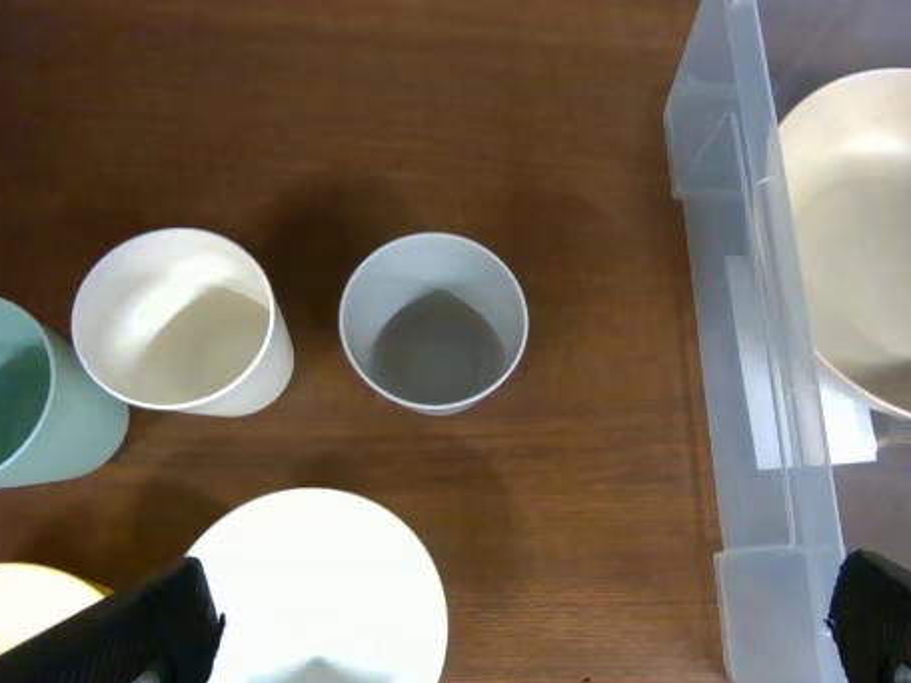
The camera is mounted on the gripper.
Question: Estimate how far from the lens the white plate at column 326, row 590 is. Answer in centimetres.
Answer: approximately 31.1 centimetres

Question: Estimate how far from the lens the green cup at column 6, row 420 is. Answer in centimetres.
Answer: approximately 30.9 centimetres

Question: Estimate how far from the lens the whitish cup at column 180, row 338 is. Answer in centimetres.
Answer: approximately 32.2 centimetres

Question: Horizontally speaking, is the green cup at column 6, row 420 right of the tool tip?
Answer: no

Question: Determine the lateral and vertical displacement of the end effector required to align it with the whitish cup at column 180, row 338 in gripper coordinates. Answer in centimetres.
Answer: 17.5 centimetres left and 5.9 centimetres down

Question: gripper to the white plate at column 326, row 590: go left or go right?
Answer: left

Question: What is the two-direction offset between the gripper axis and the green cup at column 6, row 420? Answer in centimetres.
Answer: 25.3 centimetres left and 8.9 centimetres down

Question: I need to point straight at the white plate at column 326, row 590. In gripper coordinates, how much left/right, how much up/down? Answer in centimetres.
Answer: 9.8 centimetres left and 16.3 centimetres down

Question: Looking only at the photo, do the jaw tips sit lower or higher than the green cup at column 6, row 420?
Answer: lower

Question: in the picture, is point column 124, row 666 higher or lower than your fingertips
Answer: lower

